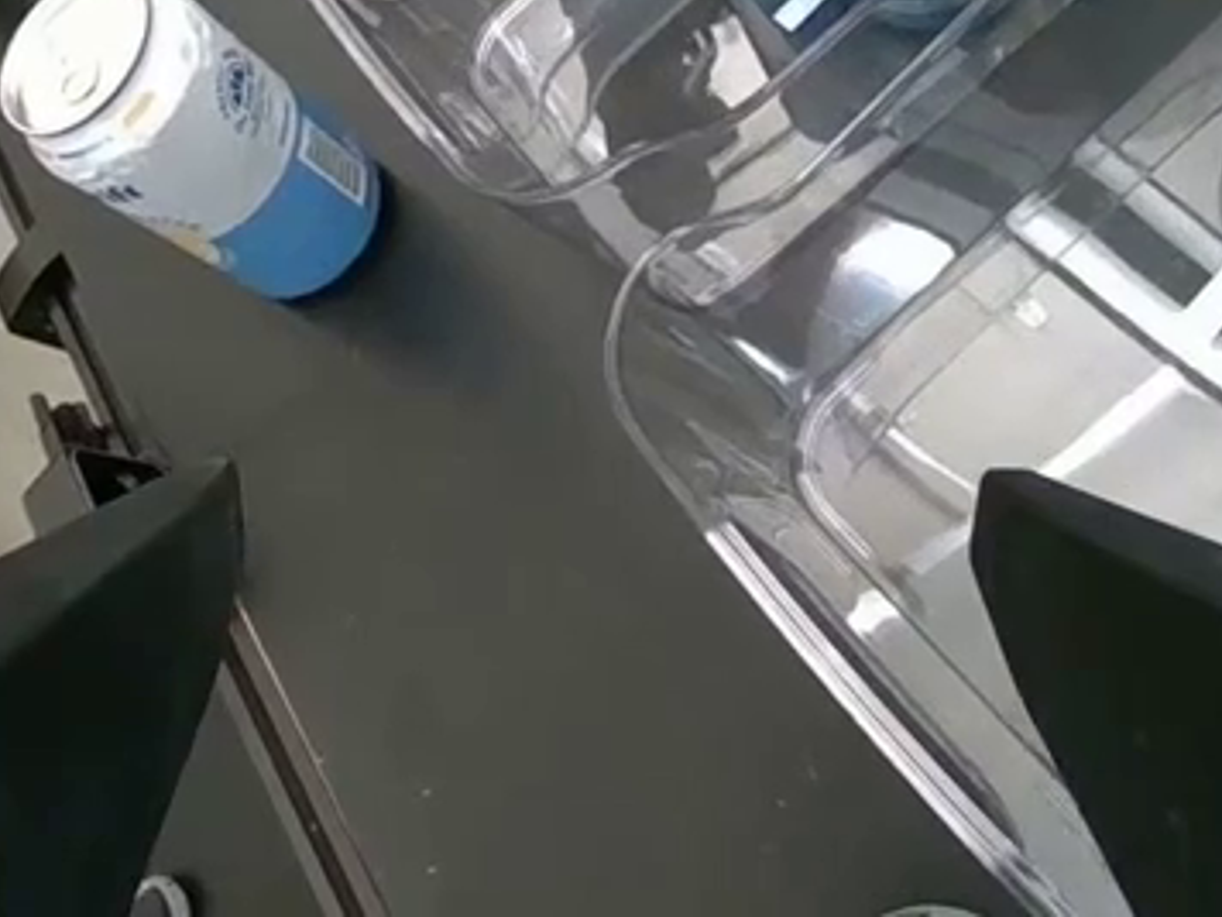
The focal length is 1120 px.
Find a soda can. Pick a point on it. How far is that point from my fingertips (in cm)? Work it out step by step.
Where the fingertips would meet: at (612, 494), depth ≈ 10.9 cm
Soda can: at (163, 121), depth ≈ 31.2 cm
Forward = object depth − fingertip depth = 31.2 − 10.9 = 20.3 cm
Right of the fingertips ≈ -10.6 cm
Down from the fingertips ≈ -6.9 cm
Straight-line distance = √(forward² + right² + down²) = √(20.3² + (-10.6)² + (-6.9)²) = 23.9 cm
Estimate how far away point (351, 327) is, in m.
0.40
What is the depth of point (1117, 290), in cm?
29.0
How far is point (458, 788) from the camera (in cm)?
32.3
